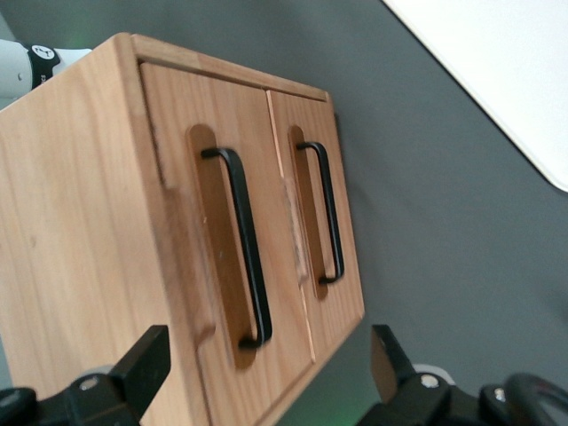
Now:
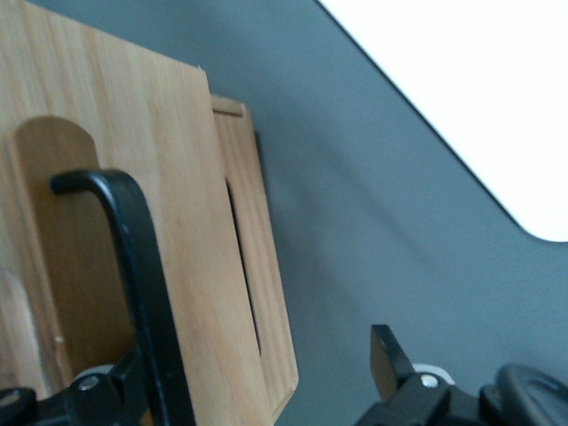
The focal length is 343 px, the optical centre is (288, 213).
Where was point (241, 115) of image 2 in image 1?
[325, 101]
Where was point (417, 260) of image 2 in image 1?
[467, 216]
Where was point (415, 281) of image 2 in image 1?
[465, 233]
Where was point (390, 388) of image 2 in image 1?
on the gripper
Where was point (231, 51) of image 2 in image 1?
[316, 49]
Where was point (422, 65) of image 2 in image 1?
[477, 57]
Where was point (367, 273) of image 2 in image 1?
[425, 227]
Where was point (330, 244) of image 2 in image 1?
[394, 204]
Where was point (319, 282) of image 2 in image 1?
[384, 235]
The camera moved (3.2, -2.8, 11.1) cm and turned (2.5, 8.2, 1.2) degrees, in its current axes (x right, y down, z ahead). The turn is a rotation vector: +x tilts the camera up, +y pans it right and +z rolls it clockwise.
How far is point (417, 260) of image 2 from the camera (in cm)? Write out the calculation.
In image 1: (467, 216)
Lens distortion: small
Without the rotation = (467, 216) rotated by (-2.5, -8.2, -1.2) degrees = (409, 227)
Shift in y = 227 - 260 = -33 px
Pixels from centre = 227 - 213 = 14 px
Depth = (focal length * move down - pixels from centre * move ahead) / shift = (343 * (-2.8) - 14 * 11.1) / (-33) = (-960.4 - 155.4) / (-33) = -1115.8 / (-33) = 33.8 cm
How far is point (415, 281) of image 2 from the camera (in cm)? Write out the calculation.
In image 1: (465, 233)
Lens distortion: small
Without the rotation = (465, 233) rotated by (-2.5, -8.2, -1.2) degrees = (408, 243)
Shift in y = 243 - 281 = -38 px
Pixels from centre = 243 - 213 = 30 px
Depth = (focal length * move down - pixels from centre * move ahead) / shift = (343 * (-2.8) - 30 * 11.1) / (-38) = (-960.4 - 333) / (-38) = -1293.4 / (-38) = 34.0 cm
